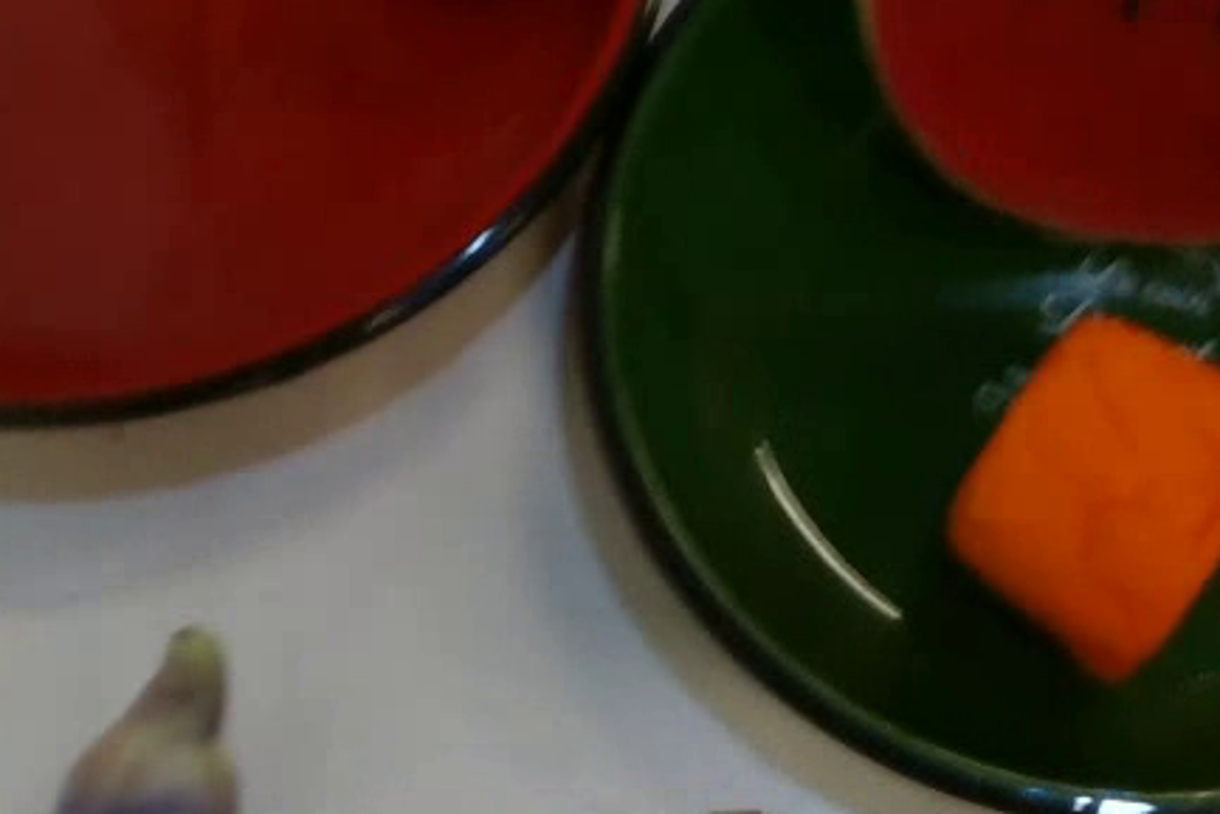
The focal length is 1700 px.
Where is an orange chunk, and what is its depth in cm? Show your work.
Pixel: (1134, 457)
Edge pixels: (1029, 614), (1198, 361)
Size in pixels = √((1198 − 1029)² + (614 − 361)²) = 304 px
Real size ≈ 5.7 cm
Distance = focal length × real size ÷ size in pixels = 1700 × 5.7 ÷ 304 = 31.9 cm
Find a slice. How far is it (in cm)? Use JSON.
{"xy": [1125, 63], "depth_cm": 34.0}
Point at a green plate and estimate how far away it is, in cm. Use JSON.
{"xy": [812, 325], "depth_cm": 37.6}
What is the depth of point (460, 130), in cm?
38.6
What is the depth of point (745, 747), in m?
0.348
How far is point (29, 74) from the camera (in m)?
0.386
